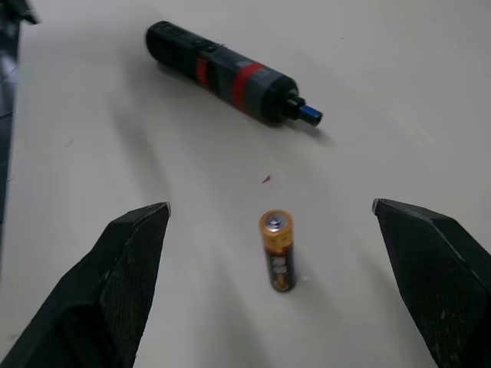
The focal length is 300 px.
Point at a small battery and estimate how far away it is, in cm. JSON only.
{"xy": [278, 250], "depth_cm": 12.4}
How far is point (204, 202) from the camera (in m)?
0.19
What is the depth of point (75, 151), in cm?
22.2
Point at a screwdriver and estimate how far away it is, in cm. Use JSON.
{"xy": [225, 70], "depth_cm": 22.0}
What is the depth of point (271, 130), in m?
0.22
